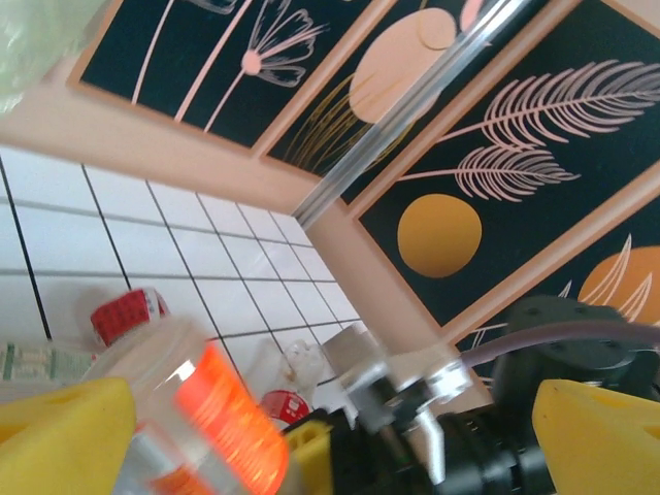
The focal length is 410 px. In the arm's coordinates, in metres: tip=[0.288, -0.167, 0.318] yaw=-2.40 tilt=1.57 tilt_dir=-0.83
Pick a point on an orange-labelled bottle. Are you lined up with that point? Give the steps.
Orange-labelled bottle: at (211, 418)
Spot straight below the gripper: below the picture
Offset right in the picture ≈ 0.002 m
Offset up in the picture ≈ 0.044 m
Picture right, in the arm's axes = (cos(yaw), sin(yaw)) = (cos(-2.40), sin(-2.40)) = (-0.737, -0.675)
Picture up, in the arm's axes = (-sin(yaw), cos(yaw)) = (0.675, -0.737)
Move = offset right × picture right + offset up × picture up = 0.002 × (-0.737, -0.675) + 0.044 × (0.675, -0.737) = (0.028, -0.034) m
New position = tip + move = (0.288, -0.167) + (0.028, -0.034) = (0.316, -0.201) m
Distance to move = √(0.028² + (-0.034)²) = 0.044 m
Lined up (within 0.02 m)? 0.044 ≥ 0.02, so no
